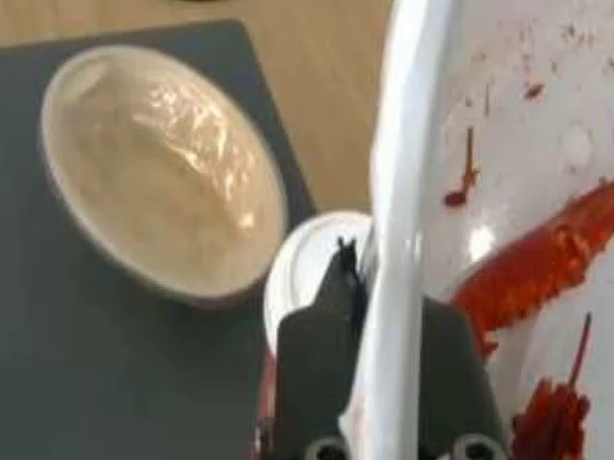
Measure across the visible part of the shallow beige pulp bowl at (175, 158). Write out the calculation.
True span ≈ 15.1 cm
Edges: (93, 241), (233, 101)
Apparent span = sqrt((233 - 93)^2 + (241 - 101)^2) = 198 px
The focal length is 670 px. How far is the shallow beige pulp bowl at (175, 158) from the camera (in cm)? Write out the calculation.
Depth = focal length * true span / apparent span = 670 * 15.1 / 198 = 51.1 cm
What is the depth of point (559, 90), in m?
0.162
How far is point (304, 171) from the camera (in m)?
0.646
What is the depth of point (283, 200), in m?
0.528
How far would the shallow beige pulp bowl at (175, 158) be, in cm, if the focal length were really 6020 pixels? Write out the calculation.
Depth = focal length * true span / apparent span = 6020 * 15.1 / 198 = 459.1 cm
